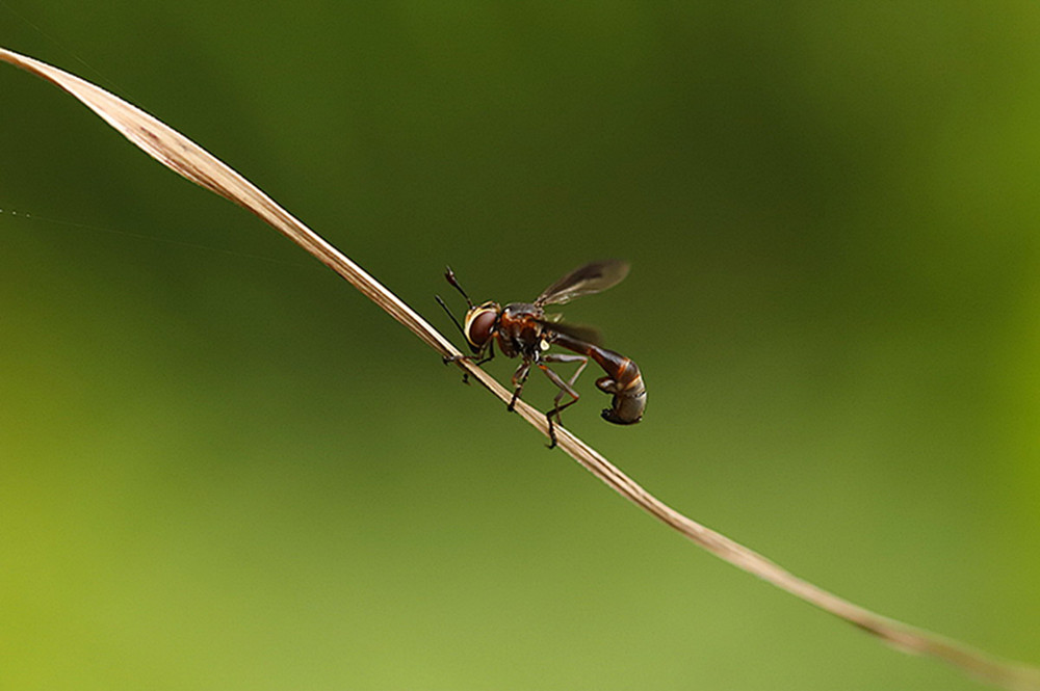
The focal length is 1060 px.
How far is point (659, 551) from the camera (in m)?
0.089
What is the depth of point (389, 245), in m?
0.085
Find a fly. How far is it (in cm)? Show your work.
Position in the image: (549, 333)
Edge pixels: (445, 276), (645, 391)
Span in pixels = √((645 − 445)² + (391 − 276)²) = 231 px
Real span ≈ 1.4 cm
Distance from the camera = focal length × real span / span in pixels = 1060 × 1.4 / 231 = 6.4 cm
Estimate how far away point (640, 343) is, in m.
0.094
